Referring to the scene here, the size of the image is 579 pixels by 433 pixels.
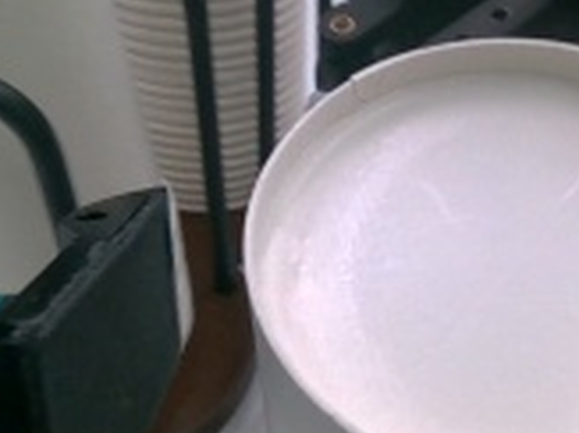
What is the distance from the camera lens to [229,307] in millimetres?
263

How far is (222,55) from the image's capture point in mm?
257

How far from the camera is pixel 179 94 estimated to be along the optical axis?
26.5cm

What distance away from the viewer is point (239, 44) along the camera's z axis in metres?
0.26

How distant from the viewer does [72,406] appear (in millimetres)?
77

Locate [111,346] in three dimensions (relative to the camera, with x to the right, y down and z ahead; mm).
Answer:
(-19, 14, 85)

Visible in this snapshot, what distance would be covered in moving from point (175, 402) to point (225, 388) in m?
0.01

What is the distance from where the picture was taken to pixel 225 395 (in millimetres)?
235

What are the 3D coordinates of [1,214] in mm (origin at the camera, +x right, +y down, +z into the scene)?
(-65, 0, 186)

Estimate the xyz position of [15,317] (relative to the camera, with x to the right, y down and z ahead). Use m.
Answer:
(-0.025, 0.010, 0.076)

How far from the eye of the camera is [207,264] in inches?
10.98

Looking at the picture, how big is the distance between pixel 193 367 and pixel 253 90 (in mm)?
95

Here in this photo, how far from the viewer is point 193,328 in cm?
25.5

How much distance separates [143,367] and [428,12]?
99 millimetres

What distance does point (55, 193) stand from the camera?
161mm
